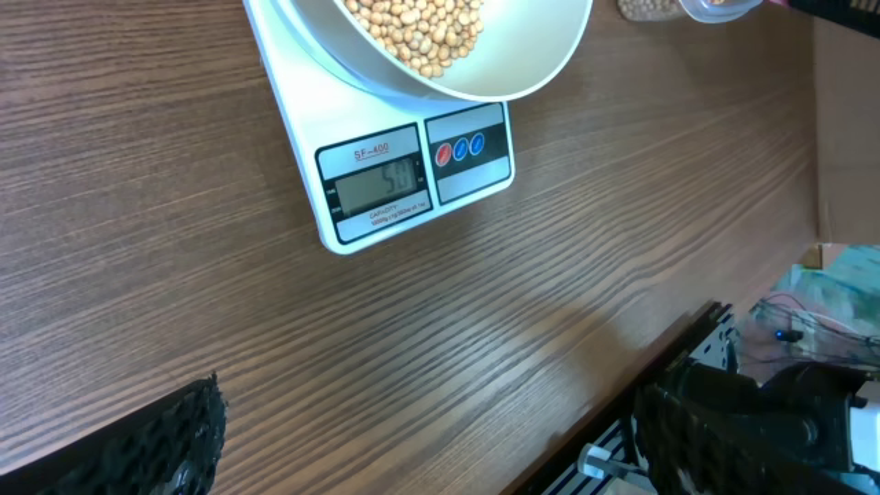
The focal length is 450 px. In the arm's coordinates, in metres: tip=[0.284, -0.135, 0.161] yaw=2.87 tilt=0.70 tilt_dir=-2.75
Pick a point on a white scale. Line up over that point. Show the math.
White scale: pixel (404, 157)
Spot straight below the gripper: (259, 294)
Error right in the image ≈ 0.079 m
Error up in the image ≈ 0.079 m
Image right, in the arm's axes = (cos(yaw), sin(yaw)) = (cos(2.87), sin(2.87)) = (-0.963, 0.268)
Image up, in the arm's axes = (-sin(yaw), cos(yaw)) = (-0.268, -0.963)
Move = error right × image right + error up × image up = 0.079 × (-0.963, 0.268) + 0.079 × (-0.268, -0.963) = (-0.097, -0.055) m
Target = tip + move = (0.284, -0.135) + (-0.097, -0.055) = (0.187, -0.190) m
Length of the move = √((-0.097)² + (-0.055)²) = 0.112 m
Lined up before moving (within 0.02 m)? 0.112 ≥ 0.02, so no
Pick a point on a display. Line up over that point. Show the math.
Display: pixel (382, 183)
Spot straight below the gripper: (259, 294)
Error right in the image ≈ 0.066 m
Error up in the image ≈ 0.063 m
Image right, in the arm's axes = (cos(yaw), sin(yaw)) = (cos(2.87), sin(2.87)) = (-0.963, 0.268)
Image up, in the arm's axes = (-sin(yaw), cos(yaw)) = (-0.268, -0.963)
Move = error right × image right + error up × image up = 0.066 × (-0.963, 0.268) + 0.063 × (-0.268, -0.963) = (-0.080, -0.043) m
Target = tip + move = (0.284, -0.135) + (-0.080, -0.043) = (0.204, -0.178) m
Length of the move = √((-0.080)² + (-0.043)²) = 0.091 m
Lined up before moving (within 0.02 m)? 0.091 ≥ 0.02, so no
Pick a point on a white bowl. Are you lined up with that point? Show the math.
White bowl: pixel (532, 33)
Spot straight below the gripper: (259, 294)
Error right in the image ≈ 0.126 m
Error up in the image ≈ 0.144 m
Image right, in the arm's axes = (cos(yaw), sin(yaw)) = (cos(2.87), sin(2.87)) = (-0.963, 0.268)
Image up, in the arm's axes = (-sin(yaw), cos(yaw)) = (-0.268, -0.963)
Move = error right × image right + error up × image up = 0.126 × (-0.963, 0.268) + 0.144 × (-0.268, -0.963) = (-0.160, -0.105) m
Target = tip + move = (0.284, -0.135) + (-0.160, -0.105) = (0.124, -0.240) m
Length of the move = √((-0.160)² + (-0.105)²) = 0.191 m
Lined up (within 0.02 m)? 0.191 ≥ 0.02, so no
